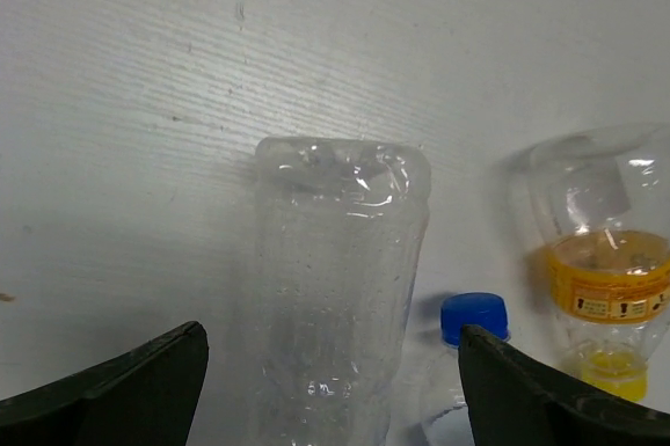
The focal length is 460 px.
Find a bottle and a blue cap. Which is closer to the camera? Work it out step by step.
Bottle: pixel (609, 185), depth ≈ 22.9 cm
Blue cap: pixel (483, 309), depth ≈ 20.4 cm
Compare the depths: 20.4 < 22.9
Closer: blue cap
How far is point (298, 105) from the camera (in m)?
0.20
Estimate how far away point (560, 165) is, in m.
0.23
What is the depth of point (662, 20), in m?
0.24
